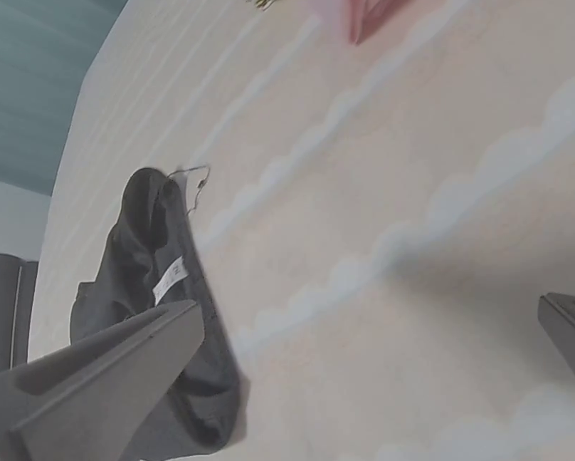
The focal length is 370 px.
The point at [477, 435] has a depth from the camera of 4 inches.
Taking depth into account, the point at [440, 343] and the point at [378, 249] are 2 inches apart.
Of the point at [192, 201] and the point at [331, 224], the shallower in depth is the point at [331, 224].
The camera sees the point at [529, 360] at a depth of 4 inches.
Between the point at [331, 224] and the point at [56, 99], the distance is 85 inches.
Looking through the camera, the point at [378, 249] is about 6 inches away.
Of the point at [56, 99] and the point at [440, 343], the one in front from the camera's view is the point at [440, 343].
